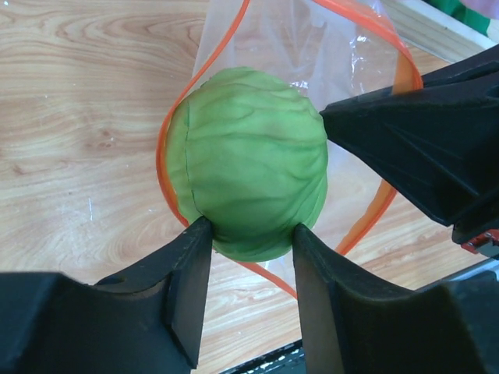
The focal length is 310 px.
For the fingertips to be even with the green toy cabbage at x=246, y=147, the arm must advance 0.4 in.
